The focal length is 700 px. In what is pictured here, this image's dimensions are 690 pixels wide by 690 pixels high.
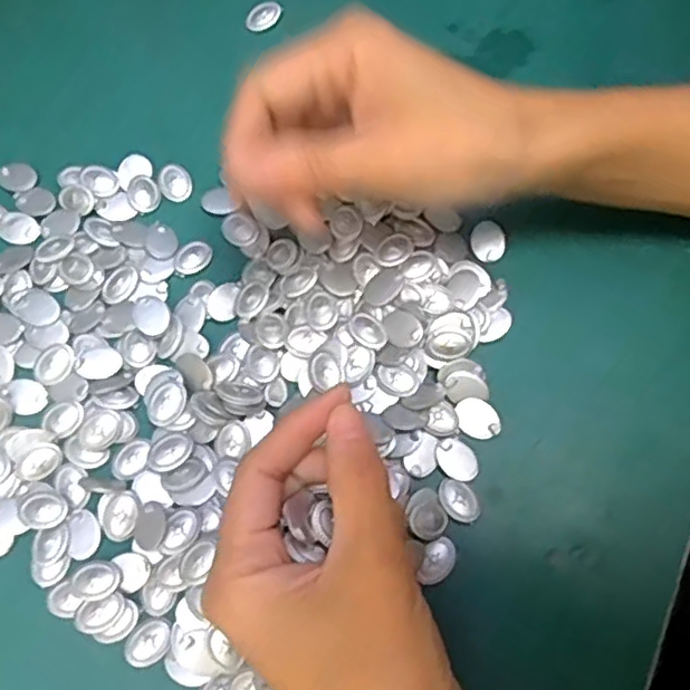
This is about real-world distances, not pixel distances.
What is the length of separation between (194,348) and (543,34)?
24.8 cm

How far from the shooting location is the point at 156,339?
30.2 cm

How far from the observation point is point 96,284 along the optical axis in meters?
0.310

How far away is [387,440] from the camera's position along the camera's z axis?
0.923 ft

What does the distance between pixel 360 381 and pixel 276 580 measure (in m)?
0.106

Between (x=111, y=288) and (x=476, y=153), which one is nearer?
(x=476, y=153)

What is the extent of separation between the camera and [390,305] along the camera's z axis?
0.303 m

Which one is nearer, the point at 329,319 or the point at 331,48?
the point at 331,48

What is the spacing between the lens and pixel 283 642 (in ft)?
0.640

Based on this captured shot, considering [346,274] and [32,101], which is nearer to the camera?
[346,274]

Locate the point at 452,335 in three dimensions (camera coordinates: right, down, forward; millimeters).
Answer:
(46, -4, 295)

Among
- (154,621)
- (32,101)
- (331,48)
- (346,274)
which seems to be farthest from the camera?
(32,101)

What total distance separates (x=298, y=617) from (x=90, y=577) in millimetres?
114

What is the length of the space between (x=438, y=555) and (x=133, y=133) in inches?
9.63

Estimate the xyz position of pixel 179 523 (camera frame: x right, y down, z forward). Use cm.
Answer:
(-6.5, 7.0, 27.4)

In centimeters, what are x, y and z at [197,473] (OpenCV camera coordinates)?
(-5.9, 5.2, 28.1)

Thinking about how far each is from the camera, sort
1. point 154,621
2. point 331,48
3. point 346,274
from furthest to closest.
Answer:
1. point 346,274
2. point 154,621
3. point 331,48

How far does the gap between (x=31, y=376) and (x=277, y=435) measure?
0.135m

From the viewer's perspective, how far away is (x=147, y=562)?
0.274 metres

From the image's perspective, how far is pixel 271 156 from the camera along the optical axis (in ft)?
0.754

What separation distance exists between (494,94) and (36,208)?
215 millimetres

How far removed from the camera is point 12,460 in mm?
286

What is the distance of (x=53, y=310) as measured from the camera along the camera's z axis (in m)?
0.304
